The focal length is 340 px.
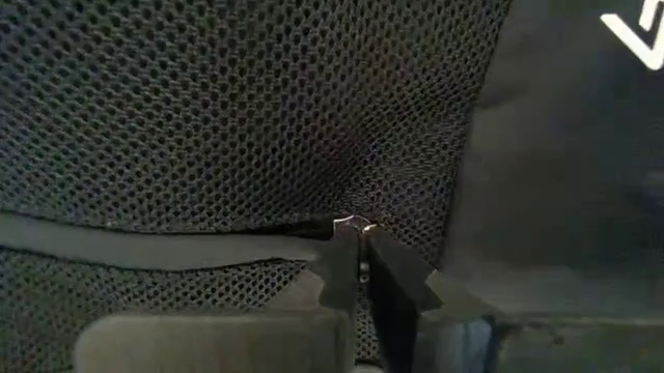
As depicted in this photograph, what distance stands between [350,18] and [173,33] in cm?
4.6

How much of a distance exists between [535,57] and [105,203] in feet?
0.474

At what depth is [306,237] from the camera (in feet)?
0.360

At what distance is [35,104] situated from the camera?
88 millimetres

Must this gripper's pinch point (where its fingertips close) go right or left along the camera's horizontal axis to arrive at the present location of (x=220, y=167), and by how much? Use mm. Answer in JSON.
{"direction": "left", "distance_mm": 43}

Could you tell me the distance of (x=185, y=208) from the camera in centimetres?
10.2

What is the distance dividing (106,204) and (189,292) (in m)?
0.037

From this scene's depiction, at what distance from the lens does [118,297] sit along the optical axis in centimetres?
10.7

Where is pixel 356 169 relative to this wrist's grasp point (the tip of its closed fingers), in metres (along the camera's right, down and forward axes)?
(-0.002, -0.025, 0.002)

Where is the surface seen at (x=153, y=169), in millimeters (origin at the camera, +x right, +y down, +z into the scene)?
(-51, -5, 95)

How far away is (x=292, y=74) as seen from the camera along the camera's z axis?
94 millimetres

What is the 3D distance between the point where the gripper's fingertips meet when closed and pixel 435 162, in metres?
0.038

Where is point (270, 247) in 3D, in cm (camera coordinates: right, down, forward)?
(-2.0, 1.9, 10.8)

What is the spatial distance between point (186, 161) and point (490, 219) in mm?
107

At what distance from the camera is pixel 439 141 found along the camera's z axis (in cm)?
11.6

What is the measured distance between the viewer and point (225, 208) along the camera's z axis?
0.337ft

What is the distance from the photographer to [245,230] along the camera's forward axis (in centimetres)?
10.7

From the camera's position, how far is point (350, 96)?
0.101 metres

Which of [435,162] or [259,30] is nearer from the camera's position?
[259,30]

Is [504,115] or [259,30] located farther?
[504,115]

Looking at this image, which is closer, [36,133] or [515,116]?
[36,133]

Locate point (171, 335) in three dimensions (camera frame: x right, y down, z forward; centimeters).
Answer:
(-1.6, 1.5, 3.4)

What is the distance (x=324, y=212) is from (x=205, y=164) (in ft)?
0.132
